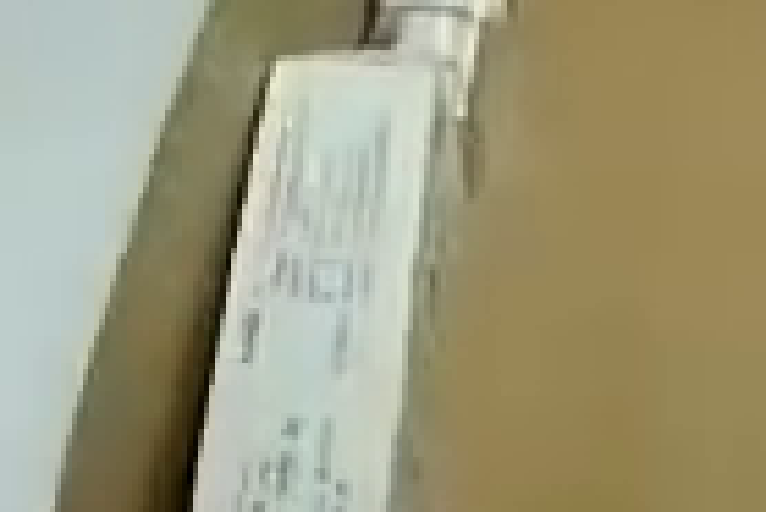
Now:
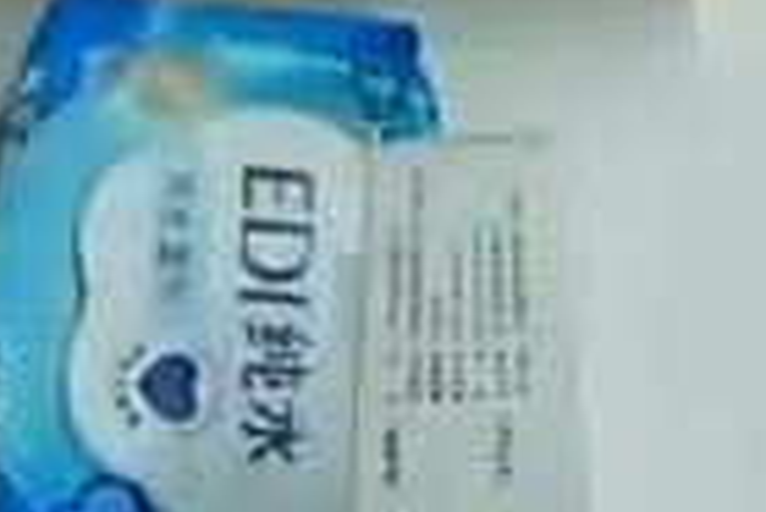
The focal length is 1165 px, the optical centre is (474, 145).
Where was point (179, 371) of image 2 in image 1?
out of view
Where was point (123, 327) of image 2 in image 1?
out of view
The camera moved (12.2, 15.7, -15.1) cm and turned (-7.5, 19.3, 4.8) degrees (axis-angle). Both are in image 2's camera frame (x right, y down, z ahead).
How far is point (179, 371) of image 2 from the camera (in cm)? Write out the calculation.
Match in image 1: out of view, so can't triangulate
Estimated depth: about 25.2 cm
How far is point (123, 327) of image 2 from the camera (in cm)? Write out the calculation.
Match in image 1: out of view, so can't triangulate
Estimated depth: about 25.3 cm
